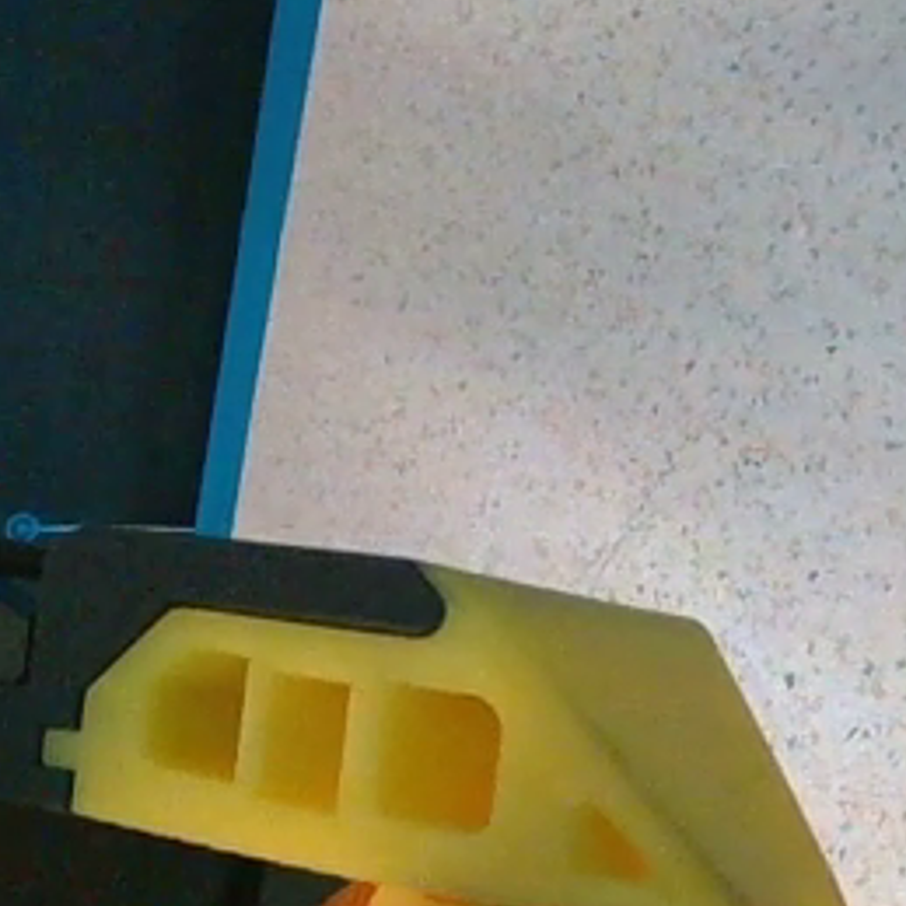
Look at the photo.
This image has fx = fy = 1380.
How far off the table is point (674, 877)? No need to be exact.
roughly 19 centimetres
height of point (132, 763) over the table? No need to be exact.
roughly 22 centimetres
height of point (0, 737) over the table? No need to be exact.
roughly 23 centimetres
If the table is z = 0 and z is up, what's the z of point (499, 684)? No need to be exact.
roughly 20 centimetres
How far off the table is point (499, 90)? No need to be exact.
roughly 0 centimetres
